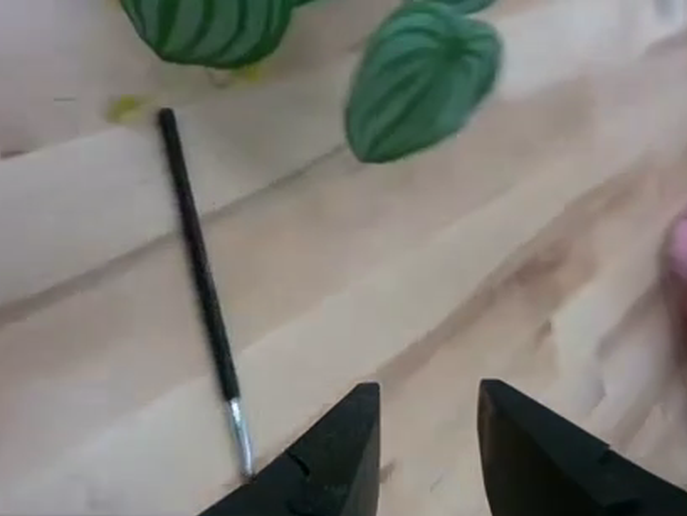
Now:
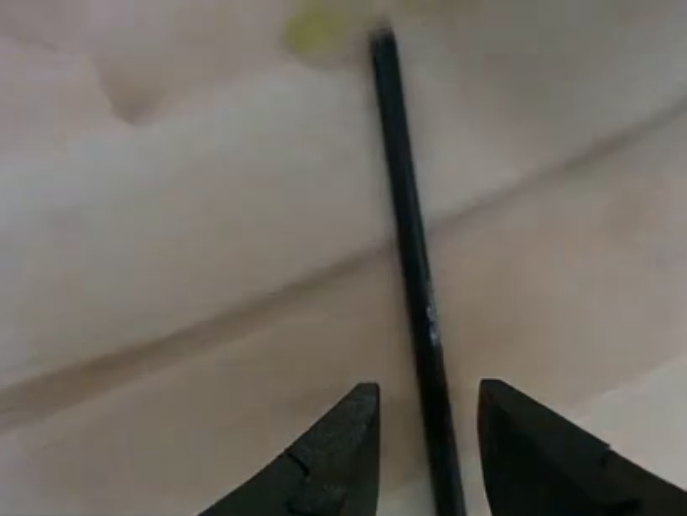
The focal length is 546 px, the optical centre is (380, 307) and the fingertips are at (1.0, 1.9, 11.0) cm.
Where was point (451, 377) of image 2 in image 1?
[225, 310]
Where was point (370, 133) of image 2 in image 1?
[162, 167]
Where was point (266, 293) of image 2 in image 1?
[105, 260]
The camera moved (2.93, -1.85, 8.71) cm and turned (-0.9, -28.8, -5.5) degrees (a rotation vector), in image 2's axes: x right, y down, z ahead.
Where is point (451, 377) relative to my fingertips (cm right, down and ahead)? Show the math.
Same point in image 1: (225, 310)
Lens distortion: small
Corrected for the turn = (225, 310) rotated by (0.9, 28.8, 5.5) degrees = (506, 300)
Parallax in y = 300 - 377 = -77 px
Pixels from centre = 300 - 307 = -7 px
Depth = (focal length × move down - pixels from centre × move ahead) / parallax = (546 × (-1.85) - (-7) × 8.71) / (-77) = (-1010.1 - (-60.97)) / (-77) = -949.13 / (-77) = 12.3 cm
Right of the camera = (x - centre x) × depth / focal length = (451 - 380) × 12.3 / 546 = 1.6 cm
Down from the camera = (y - centre y) × depth / focal length = (377 - 307) × 12.3 / 546 = 1.6 cm
Offset = (right, down, depth) - fingertips = (1.6, 1.6, 12.3) - (1.0, 1.9, 11.0) = (0.6, -0.3, 1.3) cm
Would the fingertips close on that exact spot? maybe
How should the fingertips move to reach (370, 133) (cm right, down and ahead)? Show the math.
Same point in image 1: (162, 167)
Lens distortion: small
Corrected for the turn = (162, 167) rotated by (0.9, 28.8, 5.5) degrees = (461, 160)
Parallax in x = 461 - 370 = 91 px
Pixels from centre = 461 - 380 = 81 px
Depth = (focal length × move right - pixels from centre × move ahead) / parallax = (546 × 2.93 - 81 × 8.71) / 91 = (1599.78 - 705.51) / 91 = 894.27 / 91 = 9.8 cm
Right of the camera = (x - centre x) × depth / focal length = (370 - 380) × 9.8 / 546 = -0.2 cm
Down from the camera = (y - centre y) × depth / focal length = (133 - 307) × 9.8 / 546 = -3.1 cm
Offset = (right, down, depth) - fingertips = (-0.2, -3.1, 9.8) - (1.0, 1.9, 11.0) = (-1.2, -5.0, -1.2) cm
Would the fingertips close on that exact spot? no
